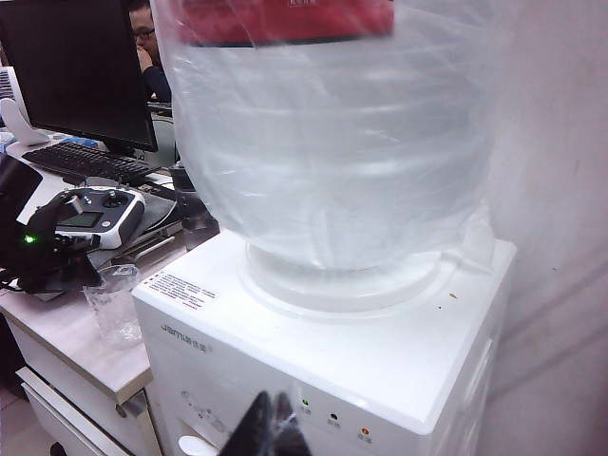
camera-to-point at <367, 61> distance (inches) = 10
distance from camera to the point at <494, 201> (inches) = 19
measured depth of the point at <19, 416> (inches) = 58
